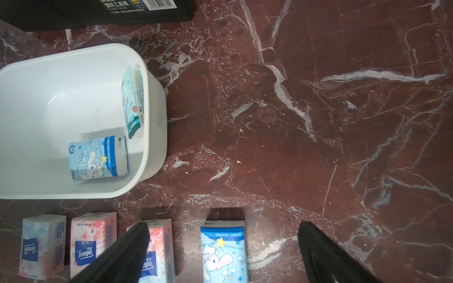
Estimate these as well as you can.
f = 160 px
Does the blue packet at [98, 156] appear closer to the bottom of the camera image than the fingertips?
no
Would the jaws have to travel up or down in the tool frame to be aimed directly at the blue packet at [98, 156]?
down
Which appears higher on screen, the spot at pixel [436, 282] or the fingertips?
the fingertips
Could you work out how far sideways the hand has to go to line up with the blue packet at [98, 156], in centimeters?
16.9 cm to the left
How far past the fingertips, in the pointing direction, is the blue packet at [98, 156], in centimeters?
11.8 cm
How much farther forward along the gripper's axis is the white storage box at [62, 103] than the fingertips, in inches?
7.9 in
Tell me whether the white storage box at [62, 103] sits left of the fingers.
yes
